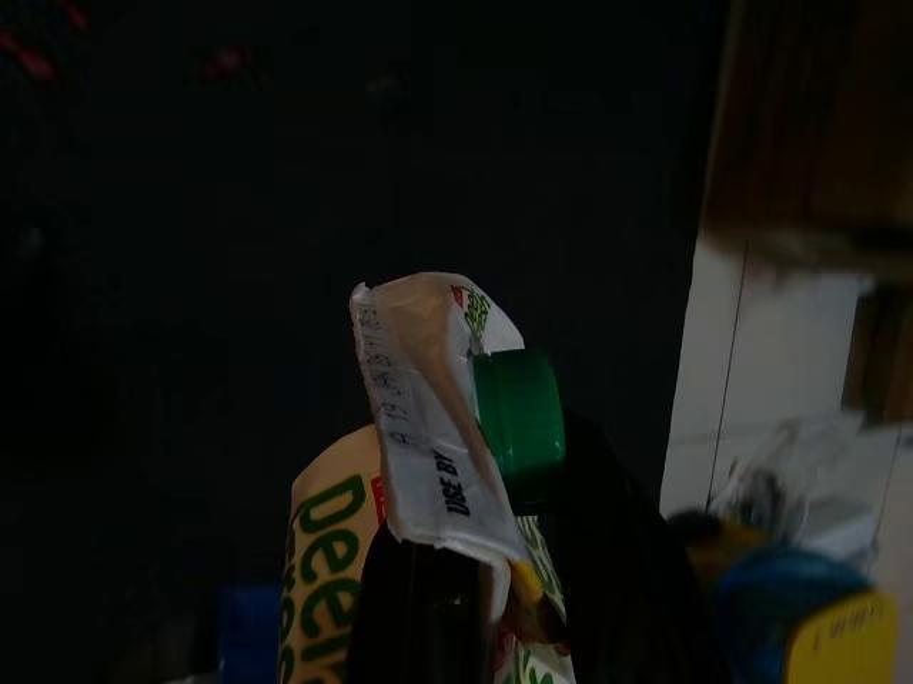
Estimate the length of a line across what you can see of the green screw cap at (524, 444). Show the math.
True span ≈ 2.6 cm
Opposite edges: (513, 351), (533, 510)
Apparent span = √((533 - 513)² + (510 - 351)²) = 160 px
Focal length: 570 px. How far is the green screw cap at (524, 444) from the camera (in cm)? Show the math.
Depth = focal length · true span / apparent span = 570 · 2.6 / 160 = 9.3 cm
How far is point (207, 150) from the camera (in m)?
0.531
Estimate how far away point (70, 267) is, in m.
0.506
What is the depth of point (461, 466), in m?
0.071
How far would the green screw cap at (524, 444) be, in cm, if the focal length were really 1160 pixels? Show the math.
Depth = focal length · true span / apparent span = 1160 · 2.6 / 160 = 18.9 cm
